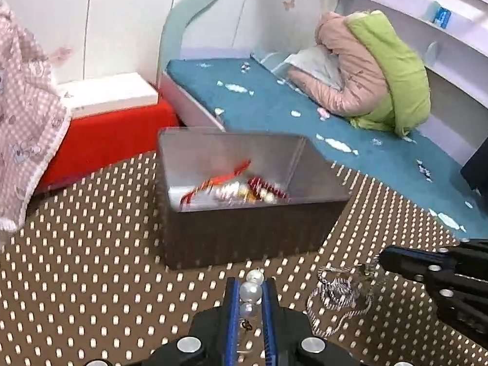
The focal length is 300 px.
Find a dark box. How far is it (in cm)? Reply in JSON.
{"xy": [204, 234], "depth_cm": 19.9}
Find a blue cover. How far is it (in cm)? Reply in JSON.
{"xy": [237, 91], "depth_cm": 121.8}
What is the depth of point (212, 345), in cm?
8.1
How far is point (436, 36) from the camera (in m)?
1.190
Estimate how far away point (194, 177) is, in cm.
27.9
